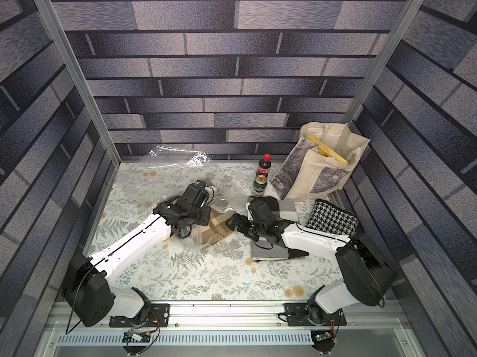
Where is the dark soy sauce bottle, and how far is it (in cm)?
(264, 167), 107.0 cm
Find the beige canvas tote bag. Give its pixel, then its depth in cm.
(326, 153), 92.0 cm
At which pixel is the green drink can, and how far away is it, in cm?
(260, 184), 99.2 cm
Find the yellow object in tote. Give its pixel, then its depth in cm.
(321, 148), 93.3 cm
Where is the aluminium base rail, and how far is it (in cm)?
(377, 330), 76.3 cm
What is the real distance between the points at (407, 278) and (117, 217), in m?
1.153
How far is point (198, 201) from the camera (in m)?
0.626
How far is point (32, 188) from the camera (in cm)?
67.3
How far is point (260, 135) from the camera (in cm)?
115.5
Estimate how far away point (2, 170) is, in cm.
57.1
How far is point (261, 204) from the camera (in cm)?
71.3
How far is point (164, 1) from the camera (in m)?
0.720
